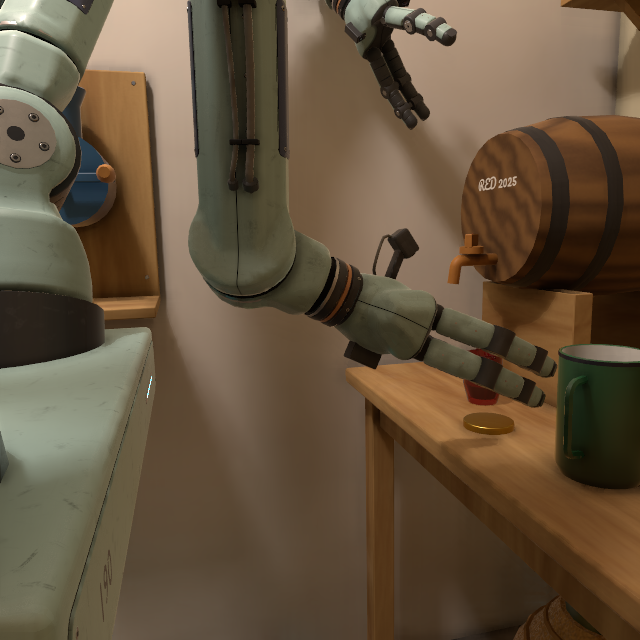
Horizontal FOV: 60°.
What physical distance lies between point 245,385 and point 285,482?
22.3cm

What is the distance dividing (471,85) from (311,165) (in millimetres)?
369

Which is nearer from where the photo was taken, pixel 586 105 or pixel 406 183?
pixel 406 183

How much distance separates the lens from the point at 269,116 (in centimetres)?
42.0

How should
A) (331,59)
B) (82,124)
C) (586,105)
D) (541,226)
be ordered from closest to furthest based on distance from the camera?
1. (541,226)
2. (82,124)
3. (331,59)
4. (586,105)

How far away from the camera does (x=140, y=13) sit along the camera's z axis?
93.9 cm

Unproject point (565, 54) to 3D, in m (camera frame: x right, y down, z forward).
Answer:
(0.510, -0.552, 1.141)

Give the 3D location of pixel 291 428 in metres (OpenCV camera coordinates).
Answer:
(-0.058, 0.219, 1.111)

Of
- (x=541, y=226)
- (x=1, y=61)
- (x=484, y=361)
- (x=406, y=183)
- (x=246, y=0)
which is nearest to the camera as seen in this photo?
(x=246, y=0)

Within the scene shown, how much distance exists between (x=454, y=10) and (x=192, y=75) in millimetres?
850

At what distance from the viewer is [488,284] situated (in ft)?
3.152

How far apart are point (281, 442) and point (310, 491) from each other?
12.7 cm

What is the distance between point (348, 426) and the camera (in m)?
1.141

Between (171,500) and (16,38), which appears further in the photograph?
(171,500)

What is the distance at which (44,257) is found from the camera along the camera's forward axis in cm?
48.3

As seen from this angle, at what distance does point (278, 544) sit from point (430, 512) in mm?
342

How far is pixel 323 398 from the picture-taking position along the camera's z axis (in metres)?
1.119

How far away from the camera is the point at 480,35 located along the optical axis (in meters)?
1.091

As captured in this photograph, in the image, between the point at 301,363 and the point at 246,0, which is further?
the point at 301,363

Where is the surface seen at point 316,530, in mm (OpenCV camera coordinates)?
(-7, 443, 1157)

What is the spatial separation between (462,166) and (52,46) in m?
0.800

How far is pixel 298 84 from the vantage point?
1.020 meters

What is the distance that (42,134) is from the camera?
0.512 metres
